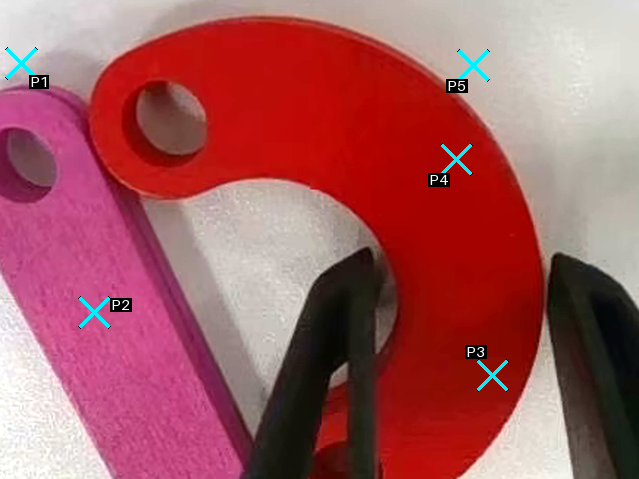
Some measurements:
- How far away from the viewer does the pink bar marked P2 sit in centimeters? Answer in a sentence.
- The camera is separated from the pink bar marked P2 by 10.9 cm.
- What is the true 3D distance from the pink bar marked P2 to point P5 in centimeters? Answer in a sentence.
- Going straight from the pink bar marked P2 to point P5 covers 5.0 cm.
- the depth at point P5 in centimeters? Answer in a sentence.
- Measured from the camera, point P5 is 10.0 cm away.
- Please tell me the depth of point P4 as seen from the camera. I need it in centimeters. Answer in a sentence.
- The estimated depth of point P4 from the camera is 9.9 cm.
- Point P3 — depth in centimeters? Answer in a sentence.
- The range from the camera to point P3 is 10.6 cm.
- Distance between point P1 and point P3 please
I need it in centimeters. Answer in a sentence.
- The estimated distance from point P3 to point P1 is 6.1 cm.
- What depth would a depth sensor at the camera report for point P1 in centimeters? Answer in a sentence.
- The distance between the lens and point P1 is 10.5 cm.
